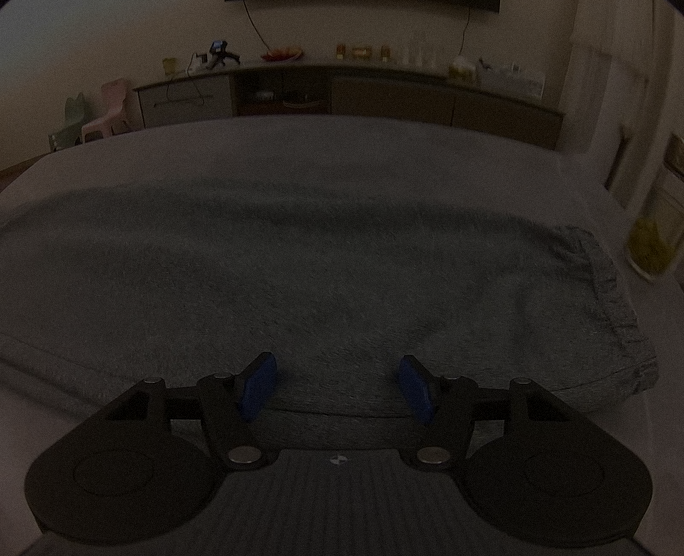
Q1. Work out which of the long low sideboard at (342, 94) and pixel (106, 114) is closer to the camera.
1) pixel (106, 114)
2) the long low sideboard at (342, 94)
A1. 2)

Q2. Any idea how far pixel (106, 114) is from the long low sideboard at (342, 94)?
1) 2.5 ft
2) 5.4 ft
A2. 2)

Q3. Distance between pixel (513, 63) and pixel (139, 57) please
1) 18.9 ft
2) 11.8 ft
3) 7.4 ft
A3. 3)

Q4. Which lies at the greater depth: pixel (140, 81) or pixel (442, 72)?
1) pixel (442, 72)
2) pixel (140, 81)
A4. 2)

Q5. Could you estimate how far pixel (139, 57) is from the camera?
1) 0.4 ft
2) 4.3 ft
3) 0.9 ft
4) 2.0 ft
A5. 2)

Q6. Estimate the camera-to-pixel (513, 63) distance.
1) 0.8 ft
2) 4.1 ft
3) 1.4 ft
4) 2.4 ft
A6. 2)

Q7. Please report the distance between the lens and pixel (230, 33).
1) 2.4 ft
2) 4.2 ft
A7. 2)

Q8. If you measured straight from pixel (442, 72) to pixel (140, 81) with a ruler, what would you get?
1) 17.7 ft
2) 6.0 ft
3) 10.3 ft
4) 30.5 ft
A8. 2)

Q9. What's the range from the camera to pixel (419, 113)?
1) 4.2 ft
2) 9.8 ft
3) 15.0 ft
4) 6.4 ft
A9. 1)

